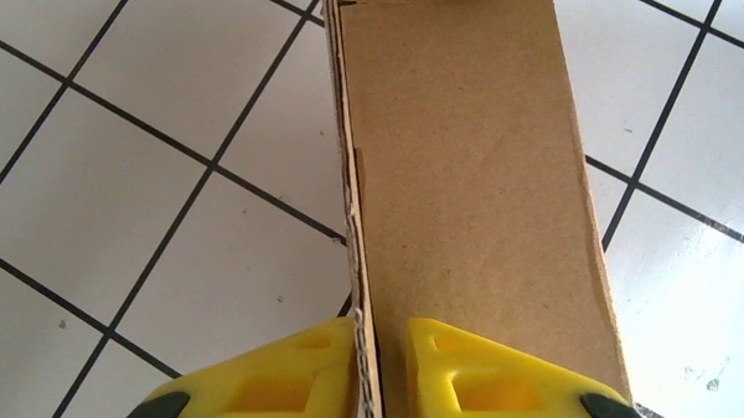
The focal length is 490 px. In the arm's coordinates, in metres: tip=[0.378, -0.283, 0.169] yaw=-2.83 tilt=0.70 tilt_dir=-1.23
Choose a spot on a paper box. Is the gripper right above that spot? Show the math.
Paper box: pixel (478, 146)
Going straight down, the gripper lands at: (383, 341)
Offset right in the picture ~ 0.020 m
Offset up in the picture ~ 0.039 m
Picture right, in the arm's axes = (cos(yaw), sin(yaw)) = (cos(-2.83), sin(-2.83)) = (-0.952, -0.307)
Picture up, in the arm's axes = (-sin(yaw), cos(yaw)) = (0.307, -0.952)
Move = offset right * picture right + offset up * picture up = 0.020 * (-0.952, -0.307) + 0.039 * (0.307, -0.952) = (-0.007, -0.043) m
Goal = tip + move = (0.378, -0.283) + (-0.007, -0.043) = (0.371, -0.326) m
Distance to move = sqrt((-0.007)**2 + (-0.043)**2) = 0.044 m
Lined up (within 0.02 m)? 0.044 >= 0.02, so no
